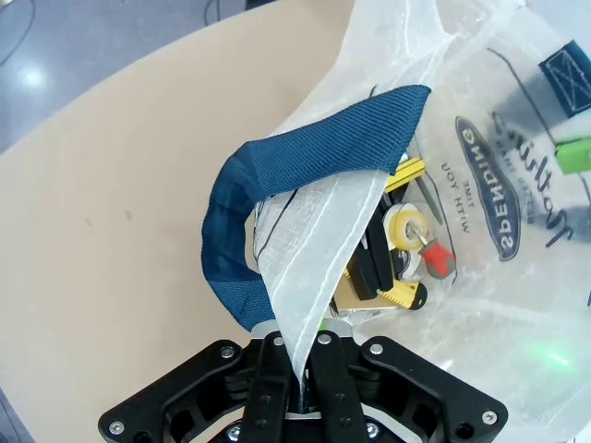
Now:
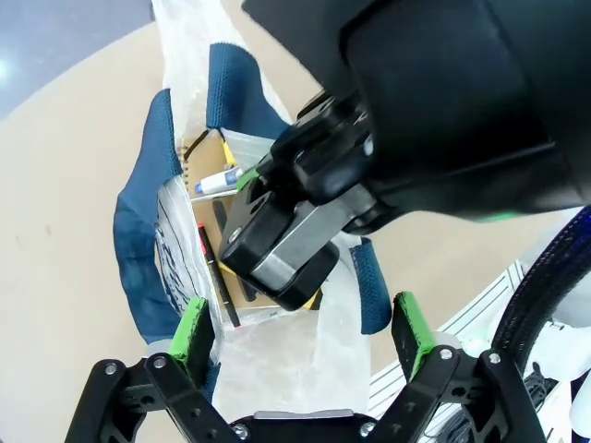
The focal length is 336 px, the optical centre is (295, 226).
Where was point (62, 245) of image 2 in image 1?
[142, 237]
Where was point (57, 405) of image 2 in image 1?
hidden
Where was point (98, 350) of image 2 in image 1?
[175, 352]
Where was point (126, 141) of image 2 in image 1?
[221, 130]
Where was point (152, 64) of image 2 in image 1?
[248, 55]
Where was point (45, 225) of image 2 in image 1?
[123, 214]
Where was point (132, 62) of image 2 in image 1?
[226, 52]
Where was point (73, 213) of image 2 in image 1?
[158, 203]
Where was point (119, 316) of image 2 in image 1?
[205, 315]
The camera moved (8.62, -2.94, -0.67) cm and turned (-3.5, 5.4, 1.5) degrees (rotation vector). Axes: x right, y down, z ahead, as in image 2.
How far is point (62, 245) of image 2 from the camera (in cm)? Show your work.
Same point in image 1: (142, 237)
Lens distortion: too large to triangulate
Depth ≈ 36.7 cm
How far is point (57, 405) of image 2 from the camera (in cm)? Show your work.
Same point in image 1: hidden, so can't triangulate
Depth ≈ 35.9 cm
